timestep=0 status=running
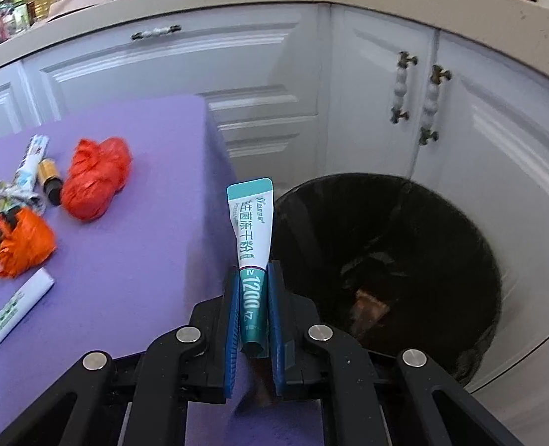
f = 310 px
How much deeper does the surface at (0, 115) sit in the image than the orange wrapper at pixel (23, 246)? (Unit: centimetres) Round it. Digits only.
40
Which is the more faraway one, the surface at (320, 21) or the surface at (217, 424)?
surface at (320, 21)
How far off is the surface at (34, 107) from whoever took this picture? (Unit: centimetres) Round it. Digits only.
59
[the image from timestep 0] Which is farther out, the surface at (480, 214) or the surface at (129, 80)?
surface at (129, 80)
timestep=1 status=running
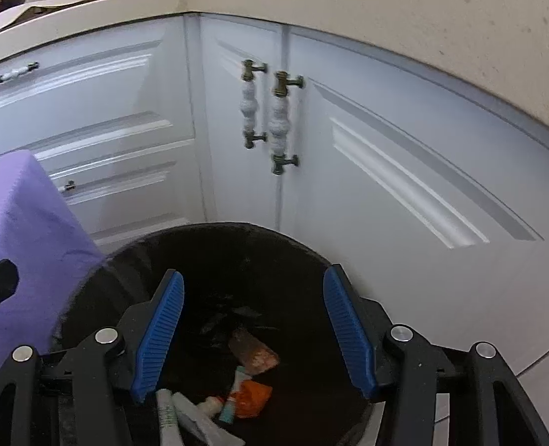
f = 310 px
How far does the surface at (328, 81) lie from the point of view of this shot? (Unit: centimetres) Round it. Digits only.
24
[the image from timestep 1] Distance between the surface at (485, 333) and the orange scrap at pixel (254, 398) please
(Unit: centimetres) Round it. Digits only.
27
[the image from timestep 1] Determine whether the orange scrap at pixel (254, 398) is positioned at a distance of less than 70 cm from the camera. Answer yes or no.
Yes.
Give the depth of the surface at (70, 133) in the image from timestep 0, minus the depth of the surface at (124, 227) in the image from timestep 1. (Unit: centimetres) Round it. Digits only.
-46
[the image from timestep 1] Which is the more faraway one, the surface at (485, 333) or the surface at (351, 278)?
surface at (351, 278)
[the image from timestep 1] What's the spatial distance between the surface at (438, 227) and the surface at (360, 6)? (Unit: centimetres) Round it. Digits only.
15
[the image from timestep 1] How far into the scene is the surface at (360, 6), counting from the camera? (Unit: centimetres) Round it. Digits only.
14
